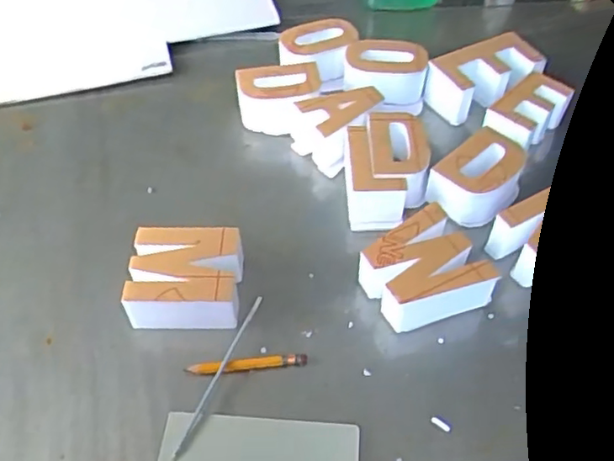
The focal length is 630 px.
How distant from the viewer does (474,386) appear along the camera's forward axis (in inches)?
18.59

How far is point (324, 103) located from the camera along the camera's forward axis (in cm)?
61.3

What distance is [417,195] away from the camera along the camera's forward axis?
22.16 inches

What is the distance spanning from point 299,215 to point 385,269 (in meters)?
0.124

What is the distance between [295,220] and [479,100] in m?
0.249

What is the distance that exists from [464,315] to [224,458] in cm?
21.7

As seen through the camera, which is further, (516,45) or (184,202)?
(516,45)

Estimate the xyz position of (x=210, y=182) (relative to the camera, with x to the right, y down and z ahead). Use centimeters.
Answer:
(-9.3, -4.7, 60.6)

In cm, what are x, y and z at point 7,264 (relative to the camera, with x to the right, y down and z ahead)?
(-25.7, 2.9, 53.9)

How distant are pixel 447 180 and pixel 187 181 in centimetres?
24.7

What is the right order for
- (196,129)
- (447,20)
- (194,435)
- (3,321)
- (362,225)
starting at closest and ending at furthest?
1. (194,435)
2. (3,321)
3. (362,225)
4. (196,129)
5. (447,20)

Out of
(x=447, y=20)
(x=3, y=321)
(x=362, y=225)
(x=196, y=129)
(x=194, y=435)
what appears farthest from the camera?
(x=447, y=20)

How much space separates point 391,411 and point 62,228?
33.0cm

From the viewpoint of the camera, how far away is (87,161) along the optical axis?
618 millimetres

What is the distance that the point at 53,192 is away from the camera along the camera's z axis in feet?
1.946

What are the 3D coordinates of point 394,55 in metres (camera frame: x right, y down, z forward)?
(0.091, -0.183, 0.657)

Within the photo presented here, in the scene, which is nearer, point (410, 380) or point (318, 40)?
point (410, 380)

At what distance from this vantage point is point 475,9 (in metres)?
0.804

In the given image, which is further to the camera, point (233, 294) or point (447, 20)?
point (447, 20)

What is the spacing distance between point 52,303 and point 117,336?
0.200 ft

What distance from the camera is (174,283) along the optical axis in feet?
1.564

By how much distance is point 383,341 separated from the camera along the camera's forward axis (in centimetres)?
50.1

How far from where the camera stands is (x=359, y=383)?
474 mm
